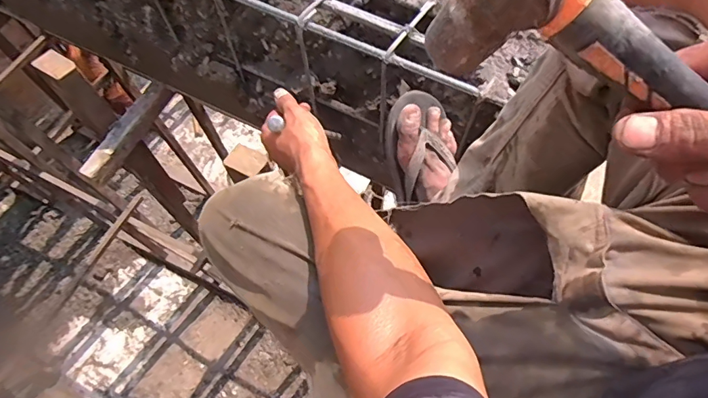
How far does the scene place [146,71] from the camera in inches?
41.87

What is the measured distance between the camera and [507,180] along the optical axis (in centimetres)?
48.1

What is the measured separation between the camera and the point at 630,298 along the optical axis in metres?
0.346

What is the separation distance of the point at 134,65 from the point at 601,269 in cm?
106.1

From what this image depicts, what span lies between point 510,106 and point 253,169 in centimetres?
43.2

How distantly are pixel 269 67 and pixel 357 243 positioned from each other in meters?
0.607

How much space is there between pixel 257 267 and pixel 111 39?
34.03 inches

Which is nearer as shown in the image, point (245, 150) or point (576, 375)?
point (576, 375)

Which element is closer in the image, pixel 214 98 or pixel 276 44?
pixel 276 44

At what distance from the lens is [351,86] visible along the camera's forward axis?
33.34 inches

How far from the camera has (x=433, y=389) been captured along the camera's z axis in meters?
0.246

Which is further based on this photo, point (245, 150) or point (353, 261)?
point (245, 150)

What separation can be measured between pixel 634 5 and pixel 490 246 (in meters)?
0.227

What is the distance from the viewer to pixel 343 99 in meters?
0.873

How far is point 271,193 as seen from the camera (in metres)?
0.466

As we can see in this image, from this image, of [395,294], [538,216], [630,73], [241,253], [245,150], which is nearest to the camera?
[630,73]

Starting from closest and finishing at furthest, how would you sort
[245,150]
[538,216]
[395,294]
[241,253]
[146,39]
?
1. [395,294]
2. [538,216]
3. [241,253]
4. [245,150]
5. [146,39]

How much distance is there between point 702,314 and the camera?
1.105ft

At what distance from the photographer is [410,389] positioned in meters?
0.254

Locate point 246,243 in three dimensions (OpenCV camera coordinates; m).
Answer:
(-0.101, 0.042, 0.431)

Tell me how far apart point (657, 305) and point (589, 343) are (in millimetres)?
57

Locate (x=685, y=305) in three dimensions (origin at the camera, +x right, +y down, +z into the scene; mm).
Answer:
(246, 79, 338)

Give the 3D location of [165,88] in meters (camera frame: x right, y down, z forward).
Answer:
(-0.445, -0.260, 1.077)
